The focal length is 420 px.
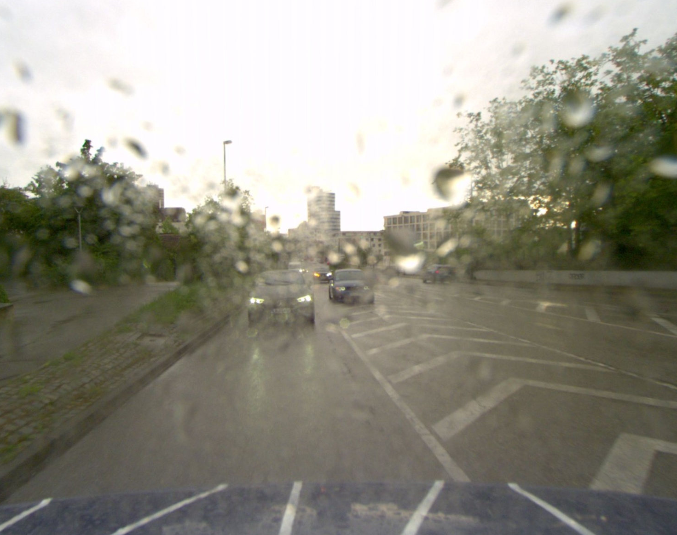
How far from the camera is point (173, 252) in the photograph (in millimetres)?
42694

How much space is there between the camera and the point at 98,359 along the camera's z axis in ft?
20.7

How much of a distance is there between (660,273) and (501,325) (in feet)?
46.3

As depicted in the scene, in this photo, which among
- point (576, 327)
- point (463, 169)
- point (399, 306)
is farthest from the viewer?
point (463, 169)

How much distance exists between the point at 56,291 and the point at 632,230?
29.7m

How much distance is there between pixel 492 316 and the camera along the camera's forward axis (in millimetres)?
13057

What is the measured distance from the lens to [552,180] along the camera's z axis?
2982 cm

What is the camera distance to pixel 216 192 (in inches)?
2515

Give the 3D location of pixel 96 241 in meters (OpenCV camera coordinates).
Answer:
(-12.75, -1.32, 20.72)

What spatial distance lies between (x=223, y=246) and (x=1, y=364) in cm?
1381

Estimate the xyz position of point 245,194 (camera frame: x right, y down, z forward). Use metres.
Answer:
(-15.34, -11.67, 66.35)

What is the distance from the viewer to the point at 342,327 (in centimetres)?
1142

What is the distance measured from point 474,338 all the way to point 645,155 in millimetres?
17076

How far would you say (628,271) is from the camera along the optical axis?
2335 cm

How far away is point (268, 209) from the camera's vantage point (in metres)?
59.1

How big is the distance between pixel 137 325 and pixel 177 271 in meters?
40.8

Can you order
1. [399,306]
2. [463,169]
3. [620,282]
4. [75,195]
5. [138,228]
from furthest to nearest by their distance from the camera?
[463,169], [138,228], [620,282], [75,195], [399,306]

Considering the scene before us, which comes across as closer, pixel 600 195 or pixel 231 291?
pixel 231 291

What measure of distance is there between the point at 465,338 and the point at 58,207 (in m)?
22.8

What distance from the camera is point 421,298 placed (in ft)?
65.4

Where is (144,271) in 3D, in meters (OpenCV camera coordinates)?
(-14.15, 0.29, 28.93)

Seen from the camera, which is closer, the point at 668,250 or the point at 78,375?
the point at 78,375

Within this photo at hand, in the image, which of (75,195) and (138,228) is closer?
(75,195)
